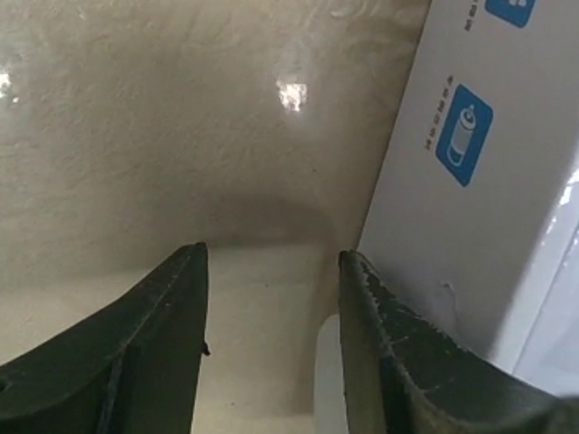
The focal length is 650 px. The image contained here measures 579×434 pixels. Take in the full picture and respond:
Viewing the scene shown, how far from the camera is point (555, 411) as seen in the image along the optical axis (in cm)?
3.4

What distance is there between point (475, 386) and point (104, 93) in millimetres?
94

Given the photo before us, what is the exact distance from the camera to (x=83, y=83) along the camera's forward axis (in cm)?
13.0

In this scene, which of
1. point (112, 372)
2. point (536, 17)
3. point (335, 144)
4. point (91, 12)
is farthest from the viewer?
point (335, 144)

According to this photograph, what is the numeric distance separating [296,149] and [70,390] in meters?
0.087

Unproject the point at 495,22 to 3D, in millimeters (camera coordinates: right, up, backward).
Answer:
(38, 36, -114)

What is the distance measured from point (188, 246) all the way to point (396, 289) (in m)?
0.048

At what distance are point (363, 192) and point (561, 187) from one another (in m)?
0.067

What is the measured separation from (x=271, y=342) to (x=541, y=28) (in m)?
0.109

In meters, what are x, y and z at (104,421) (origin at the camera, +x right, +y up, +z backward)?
(-0.020, -0.023, -0.074)

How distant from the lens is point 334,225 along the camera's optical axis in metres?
0.162

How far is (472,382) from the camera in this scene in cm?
7.7

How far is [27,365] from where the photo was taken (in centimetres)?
8.5

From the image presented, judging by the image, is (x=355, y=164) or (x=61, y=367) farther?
(x=355, y=164)

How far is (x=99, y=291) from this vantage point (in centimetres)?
15.7

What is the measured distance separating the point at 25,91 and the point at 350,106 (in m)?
0.069

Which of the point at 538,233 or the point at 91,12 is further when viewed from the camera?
the point at 91,12

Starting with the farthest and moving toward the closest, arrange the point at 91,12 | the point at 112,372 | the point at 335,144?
the point at 335,144, the point at 91,12, the point at 112,372

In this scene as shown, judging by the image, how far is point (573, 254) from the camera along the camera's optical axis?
101 mm

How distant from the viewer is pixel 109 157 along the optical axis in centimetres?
14.0

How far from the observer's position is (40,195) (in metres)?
0.141

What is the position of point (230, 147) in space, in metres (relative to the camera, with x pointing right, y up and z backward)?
(-0.013, 0.016, -0.145)

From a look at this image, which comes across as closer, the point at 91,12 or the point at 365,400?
the point at 365,400
